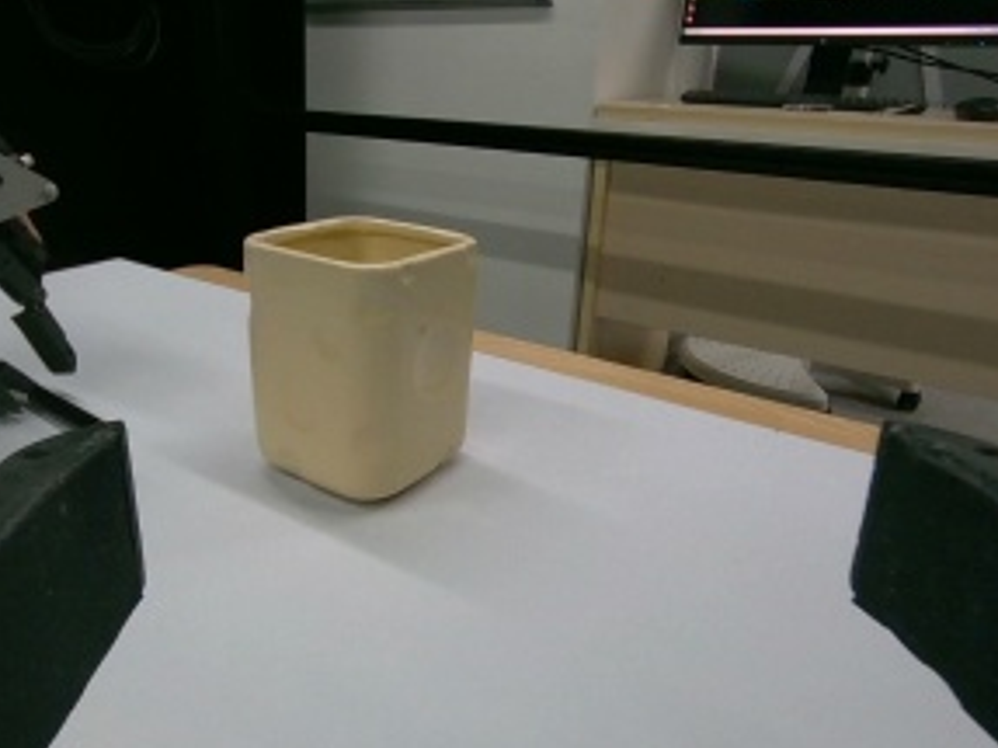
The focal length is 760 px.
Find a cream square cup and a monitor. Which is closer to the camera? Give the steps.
Cream square cup: pixel (363, 283), depth ≈ 28.7 cm
Monitor: pixel (752, 19), depth ≈ 159.7 cm
Depths: 28.7 < 159.7
Closer: cream square cup
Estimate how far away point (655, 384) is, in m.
0.523
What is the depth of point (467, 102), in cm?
154.6
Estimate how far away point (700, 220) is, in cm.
140.5
